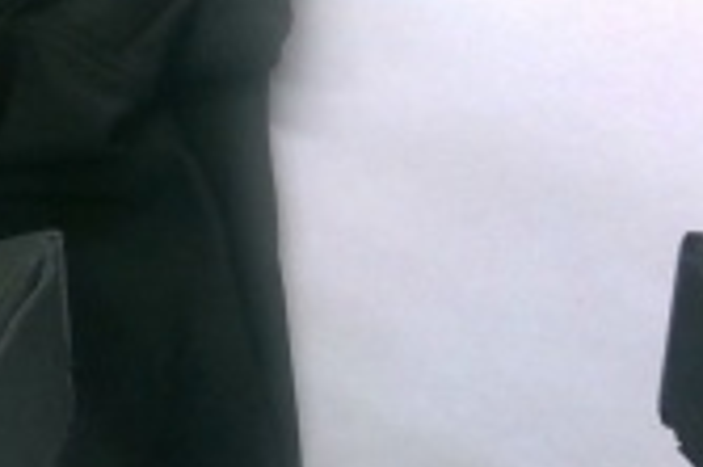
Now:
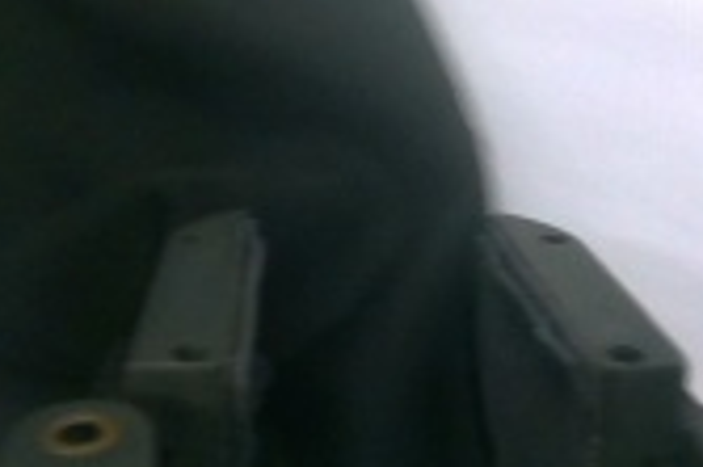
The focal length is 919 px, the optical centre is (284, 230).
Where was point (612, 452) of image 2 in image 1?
on the gripper
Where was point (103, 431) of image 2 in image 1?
on the gripper
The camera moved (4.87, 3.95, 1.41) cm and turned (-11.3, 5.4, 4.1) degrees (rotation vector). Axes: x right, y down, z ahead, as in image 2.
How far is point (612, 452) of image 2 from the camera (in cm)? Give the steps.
Same point in image 1: it moves with the camera, so can't triangulate
Depth by eye ≈ 7.6 cm
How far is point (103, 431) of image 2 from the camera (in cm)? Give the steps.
Same point in image 1: it moves with the camera, so can't triangulate
Depth by eye ≈ 7.3 cm
